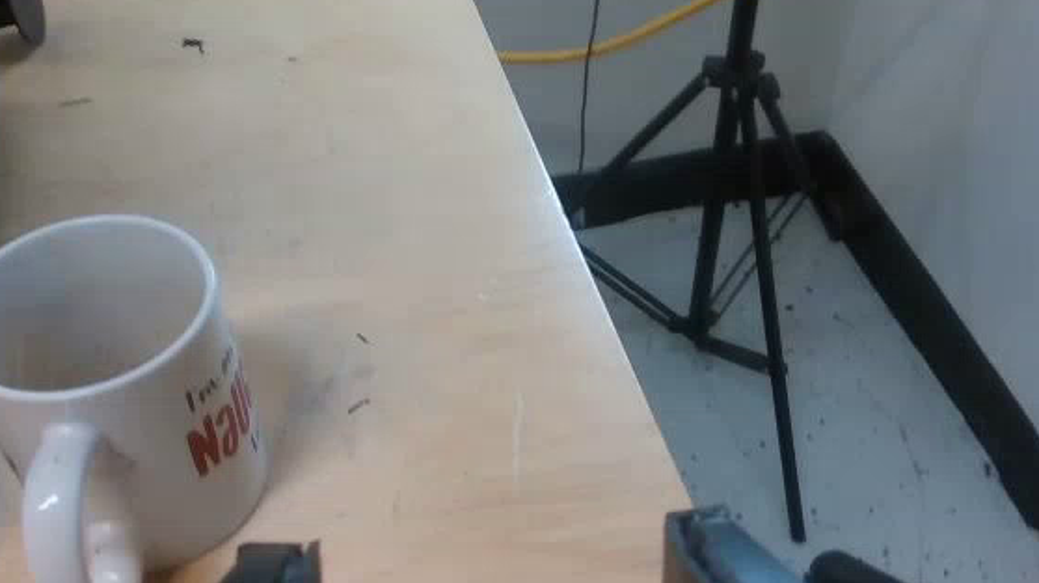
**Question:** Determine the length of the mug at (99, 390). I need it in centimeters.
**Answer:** approximately 12.1 centimeters

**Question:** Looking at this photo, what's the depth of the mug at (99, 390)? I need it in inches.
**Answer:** approximately 12.9 inches

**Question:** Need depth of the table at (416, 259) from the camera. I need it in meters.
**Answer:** approximately 0.506 meters

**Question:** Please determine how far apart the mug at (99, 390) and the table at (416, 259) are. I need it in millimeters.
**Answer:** approximately 203 millimeters

